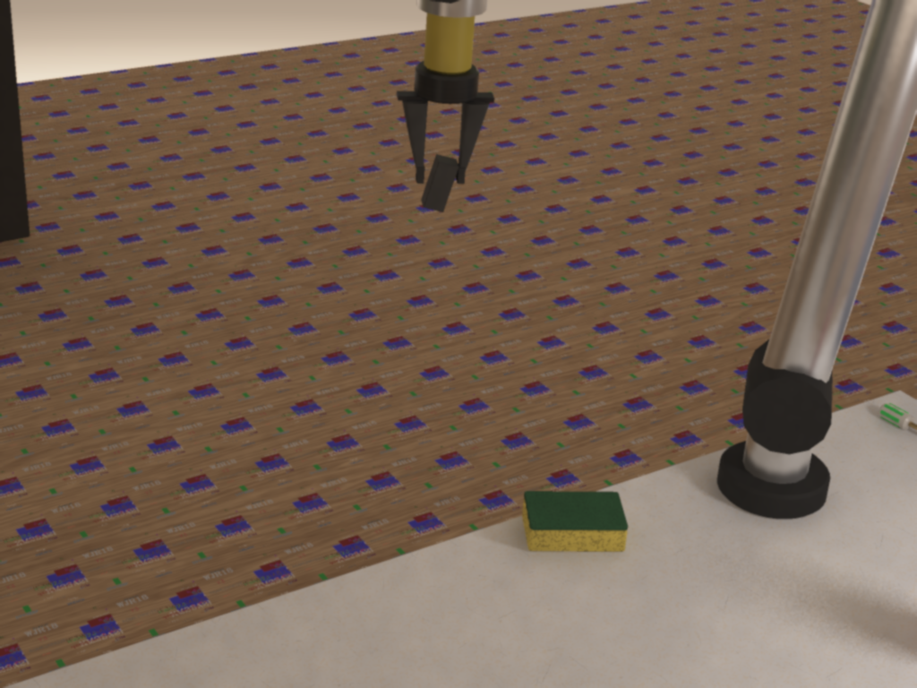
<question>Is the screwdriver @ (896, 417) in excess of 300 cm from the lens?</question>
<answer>No.</answer>
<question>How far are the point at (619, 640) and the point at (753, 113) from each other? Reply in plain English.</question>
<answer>About 447 cm, straight-line.</answer>
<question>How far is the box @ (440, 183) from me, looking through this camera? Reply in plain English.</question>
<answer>179 cm from the camera.</answer>
